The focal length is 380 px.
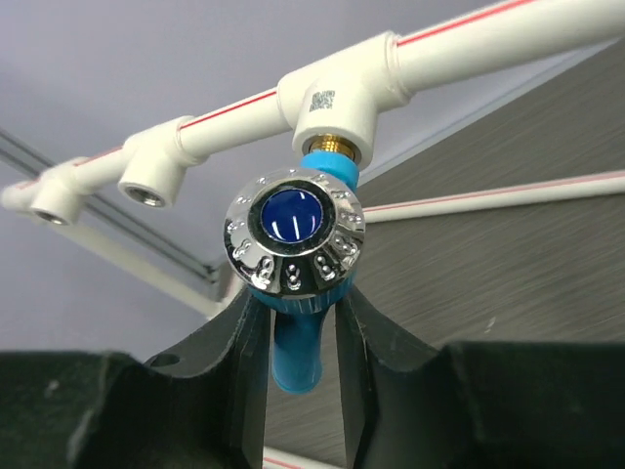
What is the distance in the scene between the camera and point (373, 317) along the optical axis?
9.9 cm

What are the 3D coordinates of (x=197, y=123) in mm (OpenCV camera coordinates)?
(-71, -70, 236)

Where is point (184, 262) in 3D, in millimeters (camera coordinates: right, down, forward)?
(-265, 53, 785)

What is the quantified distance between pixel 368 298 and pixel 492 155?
0.286m

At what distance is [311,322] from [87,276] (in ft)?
1.895

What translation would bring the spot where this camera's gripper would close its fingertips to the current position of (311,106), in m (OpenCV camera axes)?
(0.002, -0.076, 0.019)

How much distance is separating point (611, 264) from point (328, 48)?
0.452m

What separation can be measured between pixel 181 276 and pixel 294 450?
417 mm

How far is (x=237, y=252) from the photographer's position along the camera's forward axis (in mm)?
99

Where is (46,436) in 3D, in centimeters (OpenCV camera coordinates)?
(-2.1, 1.6, 3.0)

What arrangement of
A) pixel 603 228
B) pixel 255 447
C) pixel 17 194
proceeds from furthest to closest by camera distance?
pixel 603 228 > pixel 17 194 > pixel 255 447

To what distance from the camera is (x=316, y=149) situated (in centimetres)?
16.7

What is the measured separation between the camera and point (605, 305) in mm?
406

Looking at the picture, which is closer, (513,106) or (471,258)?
(471,258)

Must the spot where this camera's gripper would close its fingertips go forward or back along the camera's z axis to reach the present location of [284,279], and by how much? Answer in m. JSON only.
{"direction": "back", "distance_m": 0.054}

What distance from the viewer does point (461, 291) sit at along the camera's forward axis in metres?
0.497

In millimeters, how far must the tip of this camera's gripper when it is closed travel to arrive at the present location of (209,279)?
699

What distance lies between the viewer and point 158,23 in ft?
1.607

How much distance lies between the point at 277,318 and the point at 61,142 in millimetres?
612

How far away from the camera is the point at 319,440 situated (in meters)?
0.495

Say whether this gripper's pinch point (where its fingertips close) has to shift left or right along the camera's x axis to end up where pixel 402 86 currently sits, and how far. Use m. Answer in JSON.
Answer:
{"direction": "right", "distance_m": 0.043}

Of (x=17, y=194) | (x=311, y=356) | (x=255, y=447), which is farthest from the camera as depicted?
(x=17, y=194)

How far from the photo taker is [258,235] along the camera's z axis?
9.8 cm

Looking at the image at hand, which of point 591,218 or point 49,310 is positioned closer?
point 591,218

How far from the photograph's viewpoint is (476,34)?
0.476ft

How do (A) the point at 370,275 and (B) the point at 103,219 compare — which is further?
(B) the point at 103,219

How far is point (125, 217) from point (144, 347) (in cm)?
23.4
